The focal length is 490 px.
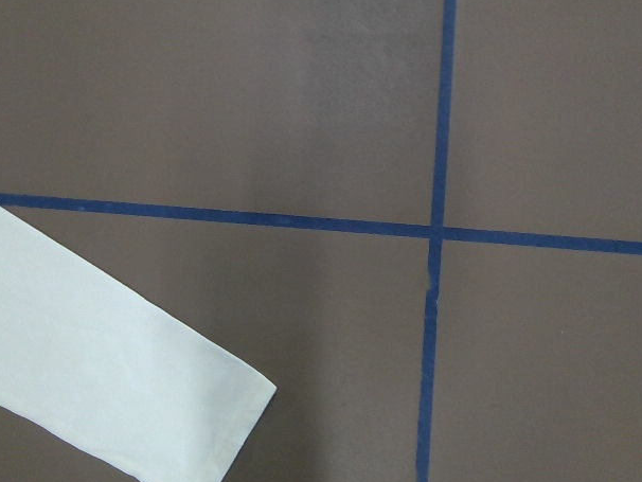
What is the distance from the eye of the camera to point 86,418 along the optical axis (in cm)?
38.8

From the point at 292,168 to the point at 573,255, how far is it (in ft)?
0.752

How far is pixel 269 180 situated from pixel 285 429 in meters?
0.196

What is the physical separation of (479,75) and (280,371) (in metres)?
0.284

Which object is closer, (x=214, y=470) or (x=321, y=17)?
(x=214, y=470)

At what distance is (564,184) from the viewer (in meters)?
0.384

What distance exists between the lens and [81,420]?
0.388 metres

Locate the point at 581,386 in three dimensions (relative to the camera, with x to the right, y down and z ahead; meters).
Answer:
(0.196, 0.109, 0.371)

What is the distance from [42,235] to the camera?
40.2cm

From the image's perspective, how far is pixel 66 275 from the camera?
15.71 inches

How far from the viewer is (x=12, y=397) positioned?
392 mm

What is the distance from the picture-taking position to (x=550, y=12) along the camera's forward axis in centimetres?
39.7

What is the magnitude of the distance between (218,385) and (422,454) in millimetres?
165

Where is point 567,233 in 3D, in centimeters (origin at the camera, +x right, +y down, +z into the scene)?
(19.1, -0.6, 38.1)

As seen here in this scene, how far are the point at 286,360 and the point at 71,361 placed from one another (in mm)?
174

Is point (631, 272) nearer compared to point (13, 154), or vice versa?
point (631, 272)

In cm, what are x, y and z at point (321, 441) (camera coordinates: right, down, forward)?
(0.0, 15.4, 37.7)

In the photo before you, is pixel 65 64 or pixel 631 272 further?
pixel 65 64

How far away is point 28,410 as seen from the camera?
1.282 feet

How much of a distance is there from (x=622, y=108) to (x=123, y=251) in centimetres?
41.5

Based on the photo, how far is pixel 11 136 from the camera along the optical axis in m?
0.412
